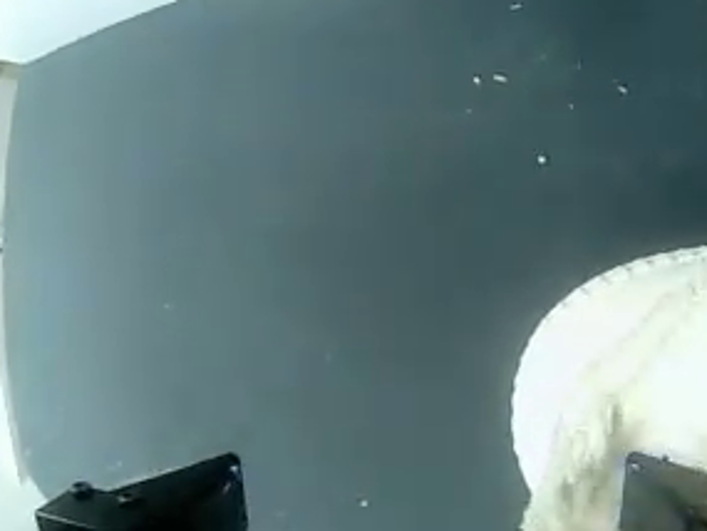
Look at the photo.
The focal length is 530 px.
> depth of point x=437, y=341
0.185 meters
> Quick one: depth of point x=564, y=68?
0.156 meters
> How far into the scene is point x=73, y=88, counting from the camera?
0.317 meters
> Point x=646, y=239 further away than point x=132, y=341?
nope
